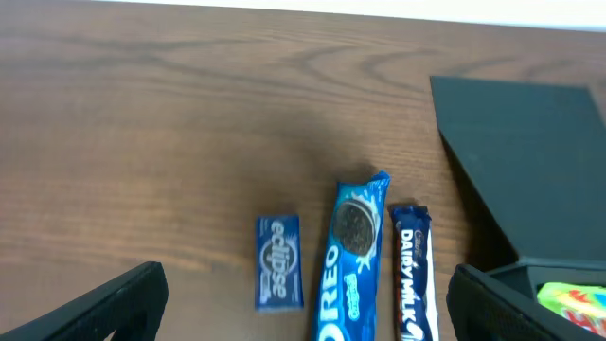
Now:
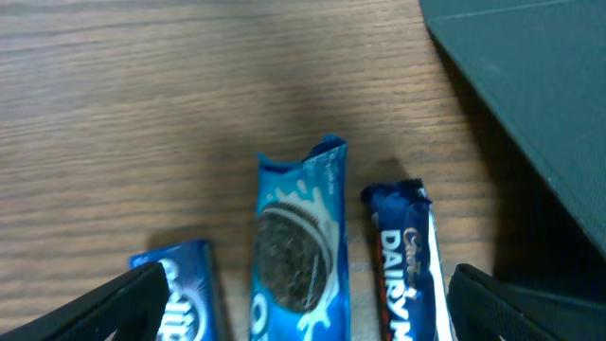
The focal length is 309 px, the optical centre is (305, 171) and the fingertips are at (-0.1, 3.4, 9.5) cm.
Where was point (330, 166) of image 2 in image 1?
[380, 187]
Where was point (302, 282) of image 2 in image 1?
[361, 240]
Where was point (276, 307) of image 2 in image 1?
[345, 251]
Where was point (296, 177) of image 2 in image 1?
[363, 188]
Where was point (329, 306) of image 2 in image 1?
[371, 259]
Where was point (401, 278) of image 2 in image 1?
[410, 256]
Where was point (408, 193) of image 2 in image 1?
[419, 213]
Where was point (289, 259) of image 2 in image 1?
[355, 228]
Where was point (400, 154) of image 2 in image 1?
[415, 196]
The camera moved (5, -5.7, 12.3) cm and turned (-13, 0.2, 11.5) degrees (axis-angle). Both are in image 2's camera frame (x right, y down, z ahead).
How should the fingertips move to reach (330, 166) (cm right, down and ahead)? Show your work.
In image 1: (380, 187)
Lens distortion: small
Corrected for the turn = (380, 187) rotated by (13, -0.2, -11.5) degrees = (375, 101)
Disparity in y = 101 - 166 = -65 px
Pixels from centre = 101 - 171 = -70 px
Depth = (focal length * move down - pixels from centre * move ahead) / disparity = (309 * (-5.7) - (-70) * 12.3) / (-65) = (-1761.3 - (-861)) / (-65) = -900.3 / (-65) = 13.9 cm
Right of the camera = (x - centre x) * depth / focal length = (330 - 305) * 13.9 / 309 = 1.1 cm
Down from the camera = (y - centre y) * depth / focal length = (166 - 171) * 13.9 / 309 = -0.2 cm
Offset = (right, down, depth) - fingertips = (1.1, -0.2, 13.9) - (-0.1, 3.4, 9.5) = (1.2, -3.6, 4.4) cm
Would the fingertips close on that exact spot? no
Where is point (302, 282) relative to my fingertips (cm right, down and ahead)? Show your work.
In image 1: (361, 240)
Lens distortion: small
Corrected for the turn = (361, 240) rotated by (13, -0.2, -11.5) degrees = (364, 157)
Disparity in y = 157 - 282 = -125 px
Pixels from centre = 157 - 171 = -14 px
Depth = (focal length * move down - pixels from centre * move ahead) / disparity = (309 * (-5.7) - (-14) * 12.3) / (-125) = (-1761.3 - (-172.2)) / (-125) = -1589.1 / (-125) = 12.7 cm
Right of the camera = (x - centre x) * depth / focal length = (302 - 305) * 12.7 / 309 = -0.1 cm
Down from the camera = (y - centre y) * depth / focal length = (282 - 171) * 12.7 / 309 = 4.6 cm
Offset = (right, down, depth) - fingertips = (-0.1, 4.6, 12.7) - (-0.1, 3.4, 9.5) = (0.0, 1.2, 3.2) cm
Would the fingertips close on that exact spot? no
